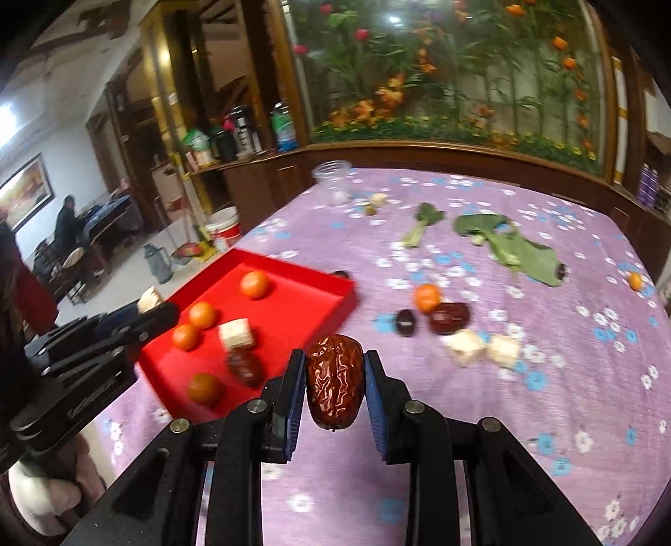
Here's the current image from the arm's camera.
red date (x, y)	column 244, row 368
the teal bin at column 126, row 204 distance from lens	not in frame
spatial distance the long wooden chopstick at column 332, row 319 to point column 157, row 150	long wooden chopstick not visible
